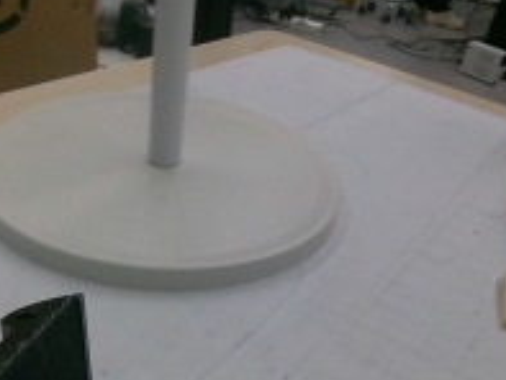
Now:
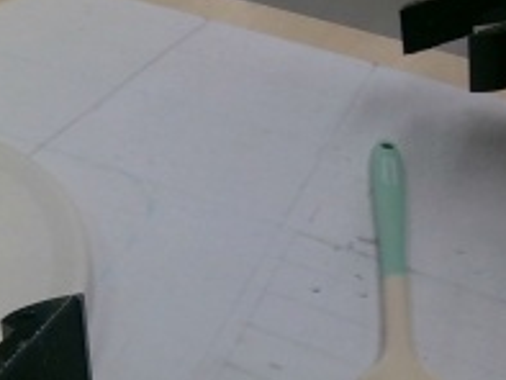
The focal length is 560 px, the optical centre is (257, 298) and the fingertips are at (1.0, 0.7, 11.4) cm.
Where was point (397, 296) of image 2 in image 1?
out of view
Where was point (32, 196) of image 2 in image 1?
[302, 152]
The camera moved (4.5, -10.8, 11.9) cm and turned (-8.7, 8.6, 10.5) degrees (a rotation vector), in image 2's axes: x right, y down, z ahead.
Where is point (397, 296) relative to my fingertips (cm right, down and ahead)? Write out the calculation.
Same point in image 1: out of view, so can't triangulate
Depth by eye ≈ 22.2 cm
Right of the camera = (x - centre x) × depth / focal length = (397 - 257) × 22.2 / 560 = 5.5 cm
Down from the camera = (y - centre y) × depth / focal length = (296 - 298) × 22.2 / 560 = -0.1 cm
Offset = (right, down, depth) - fingertips = (5.5, -0.1, 22.2) - (1.0, 0.7, 11.4) = (4.5, -0.8, 10.8) cm
Between the fingers? no
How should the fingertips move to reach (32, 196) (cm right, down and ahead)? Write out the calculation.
Same point in image 1: (302, 152)
Lens distortion: small
Without the rotation = (302, 152) rotated by (8.7, -8.6, -10.5) degrees = (181, 58)
Shift in x = 181 - 32 = 149 px
Pixels from centre = 181 - 257 = -76 px
Depth = (focal length × move right - pixels from centre × move ahead) / shift = (560 × 4.5 - (-76) × 11.9) / 149 = (2520 - (-904.4)) / 149 = 3424.4 / 149 = 23.0 cm
Right of the camera = (x - centre x) × depth / focal length = (32 - 257) × 23.0 / 560 = -9.2 cm
Down from the camera = (y - centre y) × depth / focal length = (196 - 298) × 23.0 / 560 = -4.2 cm
Offset = (right, down, depth) - fingertips = (-9.2, -4.2, 23.0) - (1.0, 0.7, 11.4) = (-10.2, -4.9, 11.6) cm
Between the fingers? no
